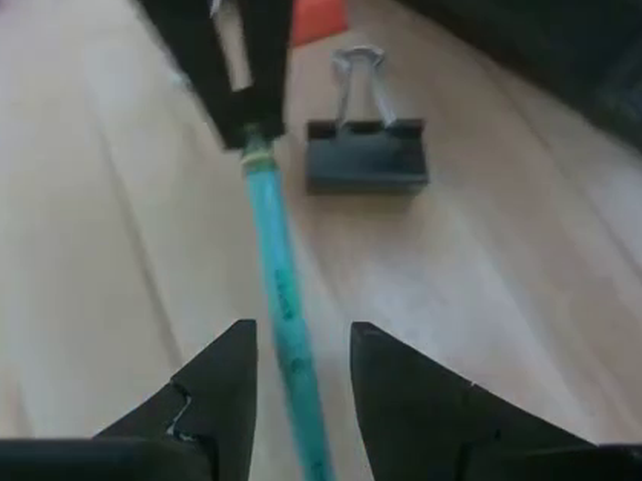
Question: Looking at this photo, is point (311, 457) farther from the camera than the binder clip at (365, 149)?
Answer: No

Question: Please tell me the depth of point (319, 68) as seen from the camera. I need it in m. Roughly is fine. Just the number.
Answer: 0.16

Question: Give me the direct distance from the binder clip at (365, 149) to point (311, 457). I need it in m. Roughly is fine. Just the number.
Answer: 0.08

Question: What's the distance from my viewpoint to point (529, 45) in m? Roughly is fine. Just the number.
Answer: 0.16

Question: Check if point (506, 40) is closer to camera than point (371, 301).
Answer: No

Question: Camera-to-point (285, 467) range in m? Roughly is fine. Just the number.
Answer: 0.12

